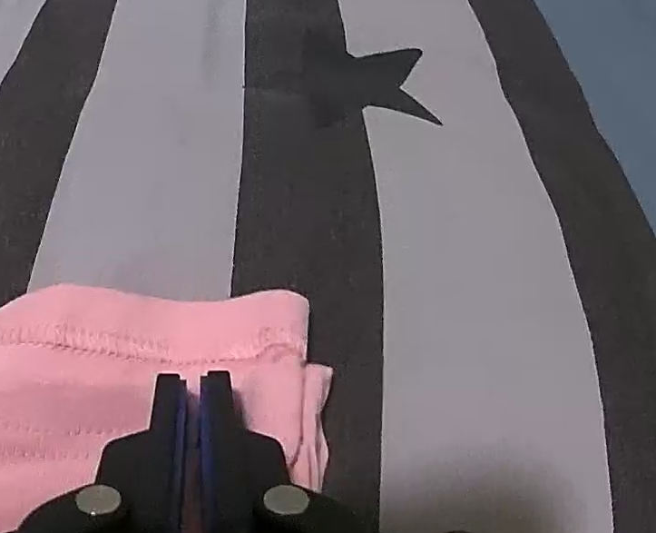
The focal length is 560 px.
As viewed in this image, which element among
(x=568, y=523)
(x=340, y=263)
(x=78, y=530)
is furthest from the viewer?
(x=340, y=263)

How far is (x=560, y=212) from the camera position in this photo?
0.572ft

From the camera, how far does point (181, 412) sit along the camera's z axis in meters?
0.111

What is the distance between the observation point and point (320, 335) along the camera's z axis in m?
0.146

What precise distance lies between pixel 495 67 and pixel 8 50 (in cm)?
21.0

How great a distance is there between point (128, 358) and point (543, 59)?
0.667 ft

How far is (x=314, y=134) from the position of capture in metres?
0.184

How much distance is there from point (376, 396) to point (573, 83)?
0.161 m

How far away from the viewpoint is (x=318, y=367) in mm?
138

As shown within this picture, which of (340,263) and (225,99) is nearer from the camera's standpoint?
(340,263)

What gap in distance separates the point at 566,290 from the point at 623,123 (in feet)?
0.313

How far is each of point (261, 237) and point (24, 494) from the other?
0.312 feet

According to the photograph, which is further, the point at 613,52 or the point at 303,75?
the point at 613,52

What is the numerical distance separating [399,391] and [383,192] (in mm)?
64

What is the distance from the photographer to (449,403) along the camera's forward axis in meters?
0.138

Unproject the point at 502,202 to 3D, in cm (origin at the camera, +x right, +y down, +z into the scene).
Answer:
(5.7, -1.9, 17.4)

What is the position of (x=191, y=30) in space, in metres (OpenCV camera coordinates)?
(-0.053, -0.098, 0.213)

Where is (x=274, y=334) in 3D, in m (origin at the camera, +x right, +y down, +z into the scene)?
(-0.013, 0.017, 0.140)

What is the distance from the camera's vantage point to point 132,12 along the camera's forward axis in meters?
0.220

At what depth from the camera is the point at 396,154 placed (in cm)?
18.2

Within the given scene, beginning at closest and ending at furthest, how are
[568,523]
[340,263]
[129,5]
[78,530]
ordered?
[78,530]
[568,523]
[340,263]
[129,5]

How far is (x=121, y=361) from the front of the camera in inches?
5.15

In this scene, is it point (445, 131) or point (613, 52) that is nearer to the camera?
point (445, 131)
